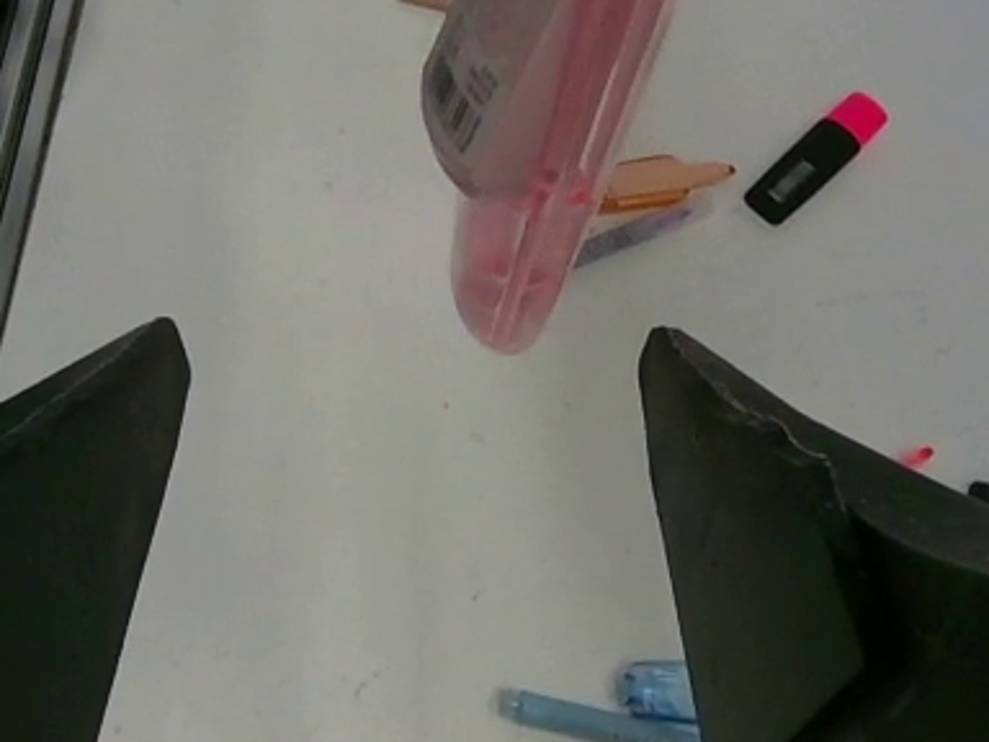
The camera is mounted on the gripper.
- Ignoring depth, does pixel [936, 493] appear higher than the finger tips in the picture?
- No.
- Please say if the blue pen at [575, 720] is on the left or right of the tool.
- Pretty sure it's right.
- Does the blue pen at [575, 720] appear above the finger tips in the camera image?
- No.
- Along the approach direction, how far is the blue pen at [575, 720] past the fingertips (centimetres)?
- The blue pen at [575, 720]: 1.7 centimetres.
